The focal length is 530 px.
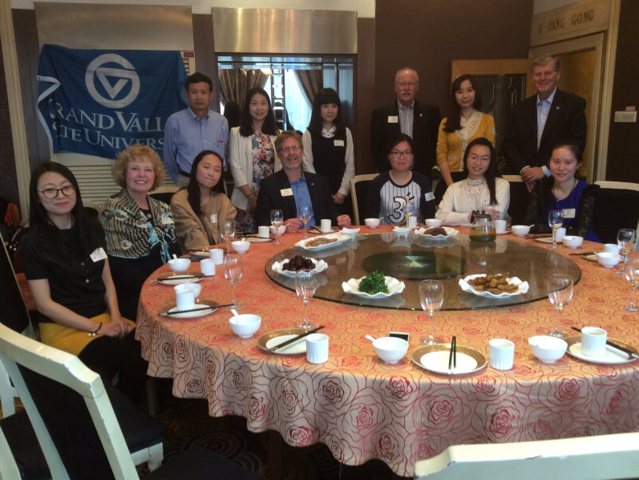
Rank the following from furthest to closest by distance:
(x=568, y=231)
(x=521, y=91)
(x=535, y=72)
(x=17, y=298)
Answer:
(x=521, y=91) → (x=535, y=72) → (x=568, y=231) → (x=17, y=298)

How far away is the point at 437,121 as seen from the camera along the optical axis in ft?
14.9

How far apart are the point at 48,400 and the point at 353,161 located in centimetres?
349

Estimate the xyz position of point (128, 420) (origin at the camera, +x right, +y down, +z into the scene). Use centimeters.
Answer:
(-58, 55, 161)

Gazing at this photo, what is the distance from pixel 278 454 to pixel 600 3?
207 inches

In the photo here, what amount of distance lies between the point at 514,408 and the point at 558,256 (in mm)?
1324

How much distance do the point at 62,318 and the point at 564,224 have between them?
2.81m

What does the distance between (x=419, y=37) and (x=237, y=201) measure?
3048 mm

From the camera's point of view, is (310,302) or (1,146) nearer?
(310,302)

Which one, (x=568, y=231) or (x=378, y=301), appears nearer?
(x=378, y=301)

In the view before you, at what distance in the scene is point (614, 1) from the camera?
16.1 feet

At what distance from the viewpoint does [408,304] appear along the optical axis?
71.4 inches

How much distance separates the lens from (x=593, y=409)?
1326 mm

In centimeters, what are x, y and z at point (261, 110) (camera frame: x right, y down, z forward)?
(-44, -98, 402)

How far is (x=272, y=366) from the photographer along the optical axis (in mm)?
1408

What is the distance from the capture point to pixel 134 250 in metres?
2.84

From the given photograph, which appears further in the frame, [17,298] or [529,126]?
[529,126]

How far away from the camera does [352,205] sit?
4.77m

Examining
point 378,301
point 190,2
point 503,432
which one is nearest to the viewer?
point 503,432

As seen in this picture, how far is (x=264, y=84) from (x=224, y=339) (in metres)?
3.87

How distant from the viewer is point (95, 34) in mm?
4499

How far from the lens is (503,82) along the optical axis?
5.87 meters

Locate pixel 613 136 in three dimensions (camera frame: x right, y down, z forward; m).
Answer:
(2.82, -0.99, 5.09)
